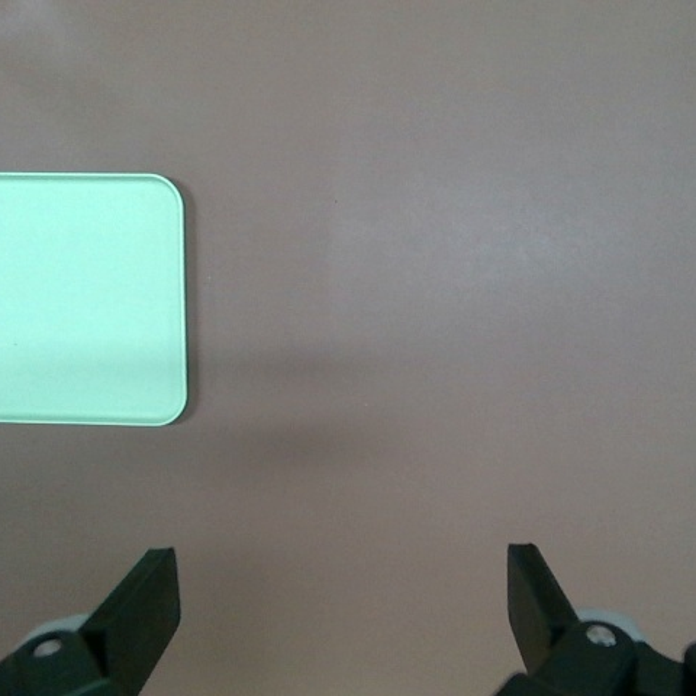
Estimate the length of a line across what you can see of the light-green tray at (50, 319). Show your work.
Physical size ≈ 26.7 cm
Edges: (50, 174), (50, 422)
Apparent size = 422 − 174 = 248 px
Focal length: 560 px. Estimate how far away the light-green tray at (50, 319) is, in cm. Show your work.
Depth = focal length × physical size / apparent size = 560 × 26.7 / 248 = 60.3 cm
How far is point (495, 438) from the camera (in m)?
0.604
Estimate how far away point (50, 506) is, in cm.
62.9
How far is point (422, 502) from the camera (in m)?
0.615
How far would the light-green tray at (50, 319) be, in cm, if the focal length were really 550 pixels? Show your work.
Depth = focal length × physical size / apparent size = 550 × 26.7 / 248 = 59.2 cm
